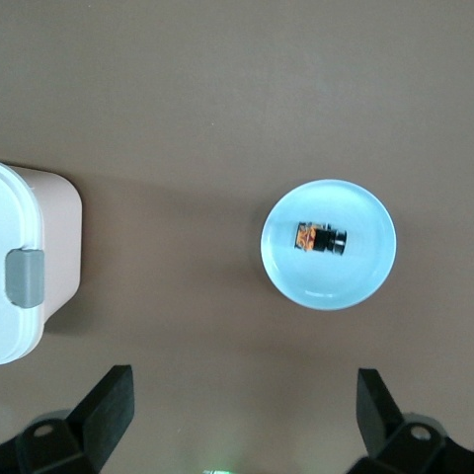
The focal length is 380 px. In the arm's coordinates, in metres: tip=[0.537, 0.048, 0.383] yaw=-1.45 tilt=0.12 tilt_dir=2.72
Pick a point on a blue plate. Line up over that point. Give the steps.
Blue plate: pixel (321, 280)
Going straight down, the gripper lands at: (280, 222)
Offset right in the image ≈ 0.057 m
Offset up in the image ≈ -0.084 m
Image right, in the arm's axes = (cos(yaw), sin(yaw)) = (cos(-1.45), sin(-1.45)) = (0.121, -0.993)
Image up, in the arm's axes = (-sin(yaw), cos(yaw)) = (0.993, 0.121)
Move = offset right × image right + offset up × image up = 0.057 × (0.121, -0.993) + (-0.084) × (0.993, 0.121) = (-0.077, -0.067) m
Target = tip + move = (0.537, 0.048) + (-0.077, -0.067) = (0.460, -0.019) m
Distance to move = √((-0.077)² + (-0.067)²) = 0.102 m
Already lined up (within 0.02 m)? 0.102 ≥ 0.02, so no
